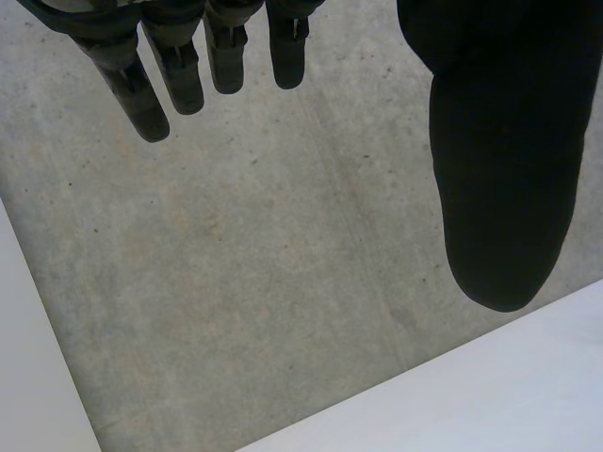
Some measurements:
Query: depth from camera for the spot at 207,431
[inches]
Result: Close to 26.6 inches.
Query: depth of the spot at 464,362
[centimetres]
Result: 68.2 centimetres, roughly.
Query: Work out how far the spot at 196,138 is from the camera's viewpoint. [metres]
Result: 0.685 metres or so.
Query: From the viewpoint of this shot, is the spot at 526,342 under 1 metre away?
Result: yes
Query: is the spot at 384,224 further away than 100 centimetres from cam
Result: no
